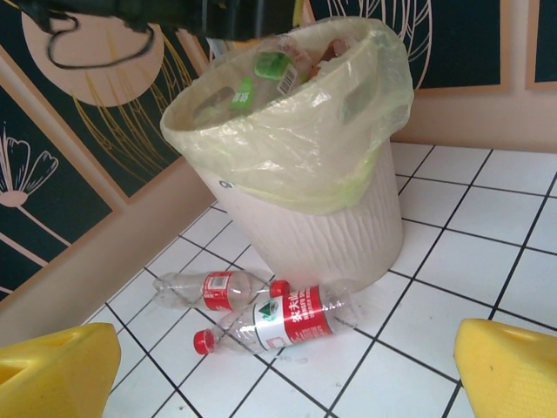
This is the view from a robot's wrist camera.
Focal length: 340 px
Operator: Are the camera and the spot at column 530, row 392 less than 3 cm apart? Return a boolean.
Robot: False
Operator: If I'm looking through this camera, how far away is the spot at column 65, row 67 in centimeters?
Robot: 63.6
Operator: Tell me the distance from the camera to the spot at column 357, row 239. Give it in centimeters.
Robot: 41.9
Operator: Give me the depth of the spot at column 329, row 109. Give it in centimeters.
Robot: 28.9
Operator: Compute the depth of the spot at column 467, row 364 in camera coordinates. Give it in centimeters.
Robot: 8.7
Operator: Find which of the spot at column 323, row 229 and the spot at column 90, row 300 lies farther from the camera.
Robot: spot at column 90, row 300
